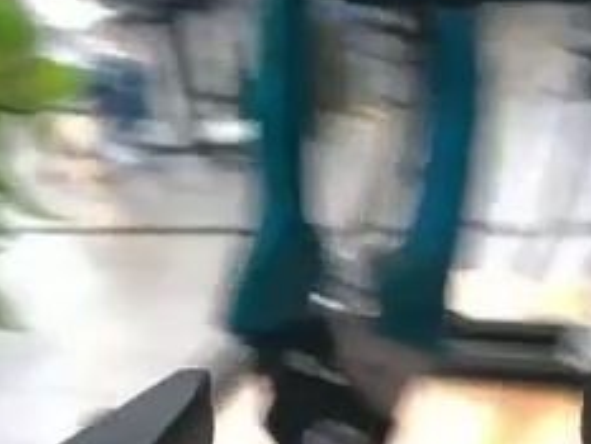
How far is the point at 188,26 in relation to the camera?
4214 millimetres

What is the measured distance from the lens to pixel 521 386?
2.104 feet

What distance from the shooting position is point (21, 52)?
0.849 ft

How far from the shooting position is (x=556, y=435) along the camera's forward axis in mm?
574

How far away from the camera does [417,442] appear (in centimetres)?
60.3

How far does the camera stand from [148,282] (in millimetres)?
3067

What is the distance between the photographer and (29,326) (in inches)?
114.40

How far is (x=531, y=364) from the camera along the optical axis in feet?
2.057

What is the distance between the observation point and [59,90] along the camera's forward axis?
269mm
